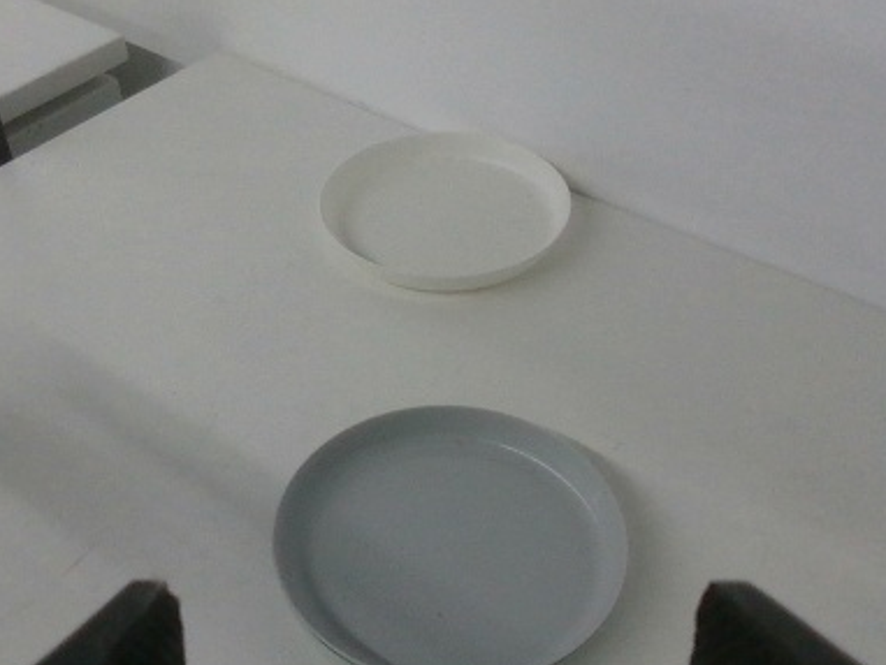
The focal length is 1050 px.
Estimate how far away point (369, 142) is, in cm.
85.5
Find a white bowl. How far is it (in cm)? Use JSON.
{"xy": [444, 212], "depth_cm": 76.7}
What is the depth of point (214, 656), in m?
0.52
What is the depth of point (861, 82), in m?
0.62
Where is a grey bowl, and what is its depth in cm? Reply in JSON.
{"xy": [451, 545], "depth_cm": 56.0}
